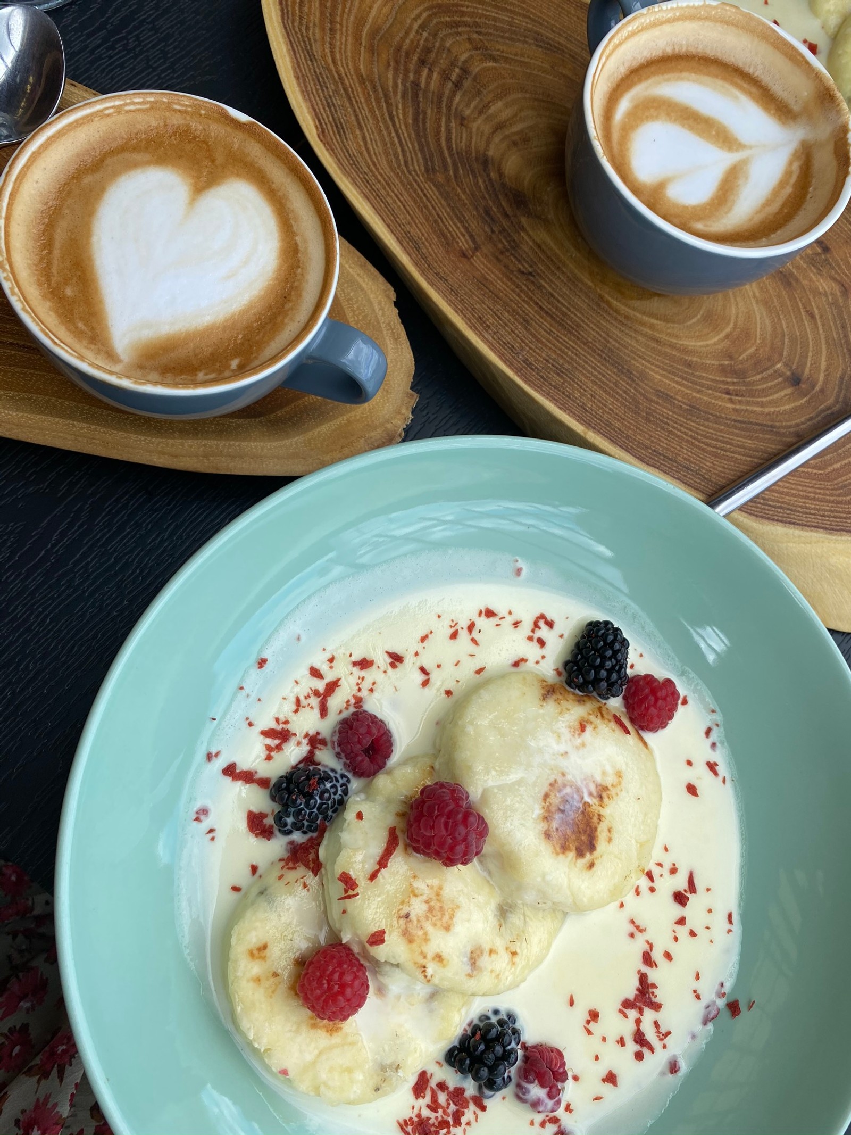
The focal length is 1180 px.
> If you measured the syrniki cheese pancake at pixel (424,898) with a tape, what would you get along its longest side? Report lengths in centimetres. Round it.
approx. 7cm
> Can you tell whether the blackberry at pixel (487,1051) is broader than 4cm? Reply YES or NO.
NO
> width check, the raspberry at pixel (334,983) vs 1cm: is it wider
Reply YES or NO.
YES
